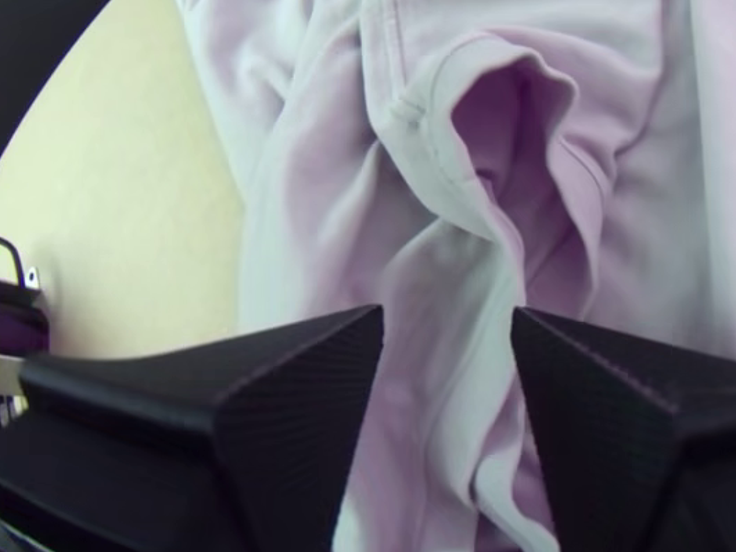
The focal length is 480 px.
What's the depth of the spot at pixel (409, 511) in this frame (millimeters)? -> About 162 millimeters
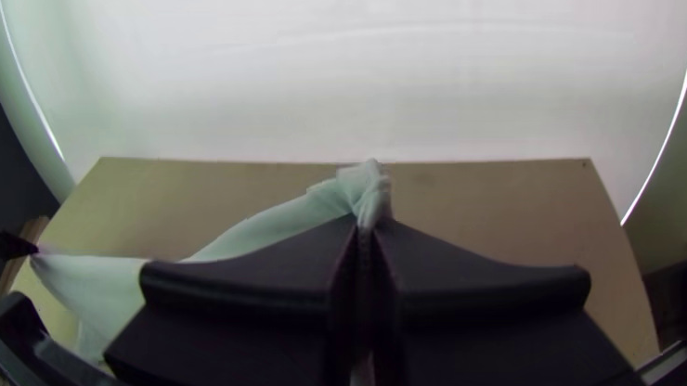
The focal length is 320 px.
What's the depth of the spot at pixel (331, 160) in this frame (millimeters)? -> About 603 millimeters
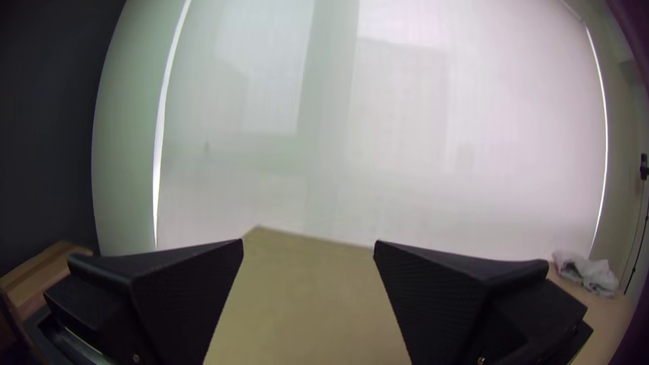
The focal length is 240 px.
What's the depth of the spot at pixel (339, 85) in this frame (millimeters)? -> About 548 millimeters
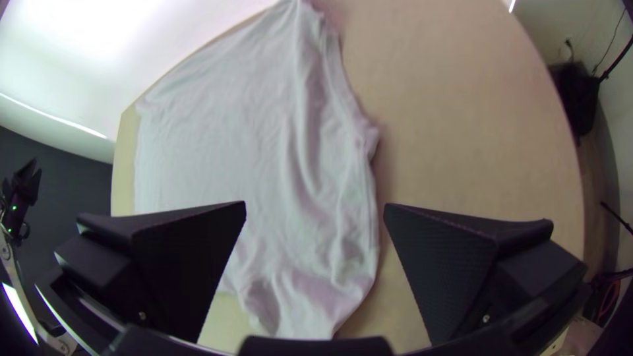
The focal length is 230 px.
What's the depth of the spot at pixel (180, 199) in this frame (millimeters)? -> About 386 millimeters
